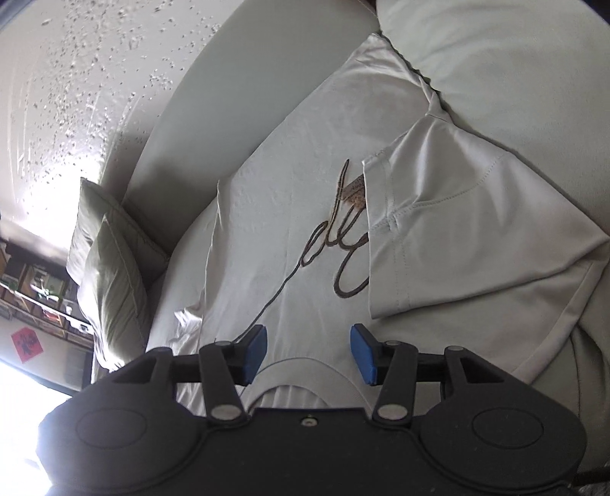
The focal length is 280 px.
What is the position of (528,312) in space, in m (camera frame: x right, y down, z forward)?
(0.108, 0.025, 0.107)

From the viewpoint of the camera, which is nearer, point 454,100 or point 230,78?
point 454,100

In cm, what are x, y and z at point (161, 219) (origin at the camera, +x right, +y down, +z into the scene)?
(-45.8, -12.9, 79.0)

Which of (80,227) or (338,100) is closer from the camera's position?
(338,100)

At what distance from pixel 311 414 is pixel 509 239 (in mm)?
139

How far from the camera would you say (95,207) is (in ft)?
2.404

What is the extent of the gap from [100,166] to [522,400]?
1173mm

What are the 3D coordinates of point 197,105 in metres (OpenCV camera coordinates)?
(-0.250, -0.347, 0.528)

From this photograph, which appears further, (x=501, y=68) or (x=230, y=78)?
(x=230, y=78)

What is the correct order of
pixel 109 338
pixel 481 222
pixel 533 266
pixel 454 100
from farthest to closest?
pixel 109 338 > pixel 454 100 > pixel 481 222 > pixel 533 266

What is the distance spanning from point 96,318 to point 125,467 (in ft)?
3.890

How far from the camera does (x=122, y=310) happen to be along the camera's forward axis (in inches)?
27.34

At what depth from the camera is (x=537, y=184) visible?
4.51 inches

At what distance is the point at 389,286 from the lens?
170 mm

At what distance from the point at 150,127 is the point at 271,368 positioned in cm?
82.0

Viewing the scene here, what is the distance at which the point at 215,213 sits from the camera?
555 mm

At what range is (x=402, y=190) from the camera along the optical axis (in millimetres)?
199

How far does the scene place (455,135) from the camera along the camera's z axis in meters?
0.184

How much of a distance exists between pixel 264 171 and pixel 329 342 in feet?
1.122

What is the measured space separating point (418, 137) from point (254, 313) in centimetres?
22.6

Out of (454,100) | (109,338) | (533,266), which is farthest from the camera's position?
(109,338)

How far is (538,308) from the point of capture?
0.343 feet

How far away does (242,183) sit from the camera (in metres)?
0.509
